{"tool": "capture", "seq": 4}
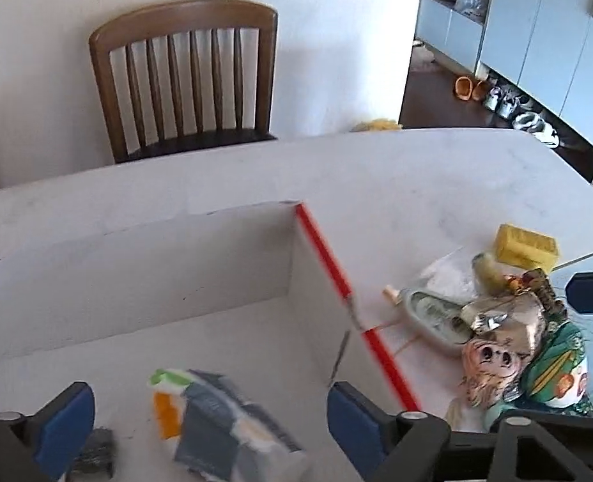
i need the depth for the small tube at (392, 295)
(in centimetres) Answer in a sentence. I'd say 41.6 centimeters.
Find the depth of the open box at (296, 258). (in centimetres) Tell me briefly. Estimated at 38.4 centimeters.
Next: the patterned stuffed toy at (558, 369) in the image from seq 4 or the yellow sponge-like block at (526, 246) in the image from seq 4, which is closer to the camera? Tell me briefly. Should be the patterned stuffed toy.
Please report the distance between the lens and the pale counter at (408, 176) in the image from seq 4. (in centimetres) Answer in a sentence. That's 59.6 centimeters.
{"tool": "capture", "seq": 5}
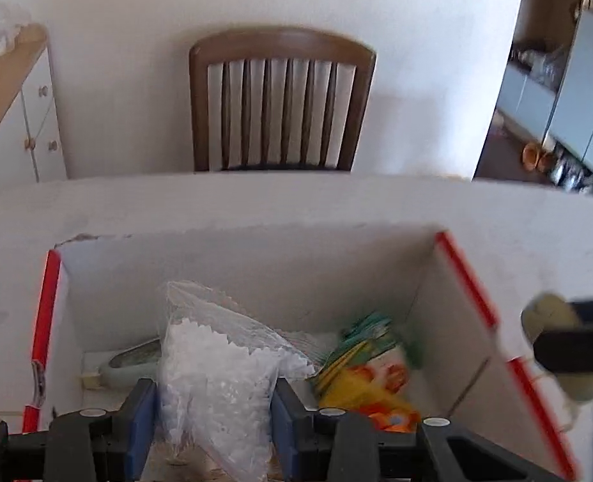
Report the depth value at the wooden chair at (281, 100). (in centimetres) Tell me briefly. Roughly 116.4 centimeters from the viewpoint.
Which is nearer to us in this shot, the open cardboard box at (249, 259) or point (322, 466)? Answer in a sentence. It looks like point (322, 466) is nearer.
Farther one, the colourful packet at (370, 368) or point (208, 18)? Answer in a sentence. It's point (208, 18).
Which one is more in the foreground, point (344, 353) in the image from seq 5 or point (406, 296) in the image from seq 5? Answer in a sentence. Point (344, 353) in the image from seq 5 sits closer.
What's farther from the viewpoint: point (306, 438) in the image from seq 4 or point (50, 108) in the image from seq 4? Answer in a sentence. Point (50, 108) in the image from seq 4 sits farther back.
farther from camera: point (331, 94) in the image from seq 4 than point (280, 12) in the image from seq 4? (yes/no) Yes.
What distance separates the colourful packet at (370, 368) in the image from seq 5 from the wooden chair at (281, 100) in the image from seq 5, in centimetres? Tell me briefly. approx 95.2 centimeters
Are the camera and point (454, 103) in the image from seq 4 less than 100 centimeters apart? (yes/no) No.
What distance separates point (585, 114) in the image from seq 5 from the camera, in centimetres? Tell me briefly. 226.7 centimeters, roughly.
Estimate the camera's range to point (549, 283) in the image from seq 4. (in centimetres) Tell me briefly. 47.0 centimeters.
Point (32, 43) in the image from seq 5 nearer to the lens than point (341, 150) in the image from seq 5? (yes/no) Yes.
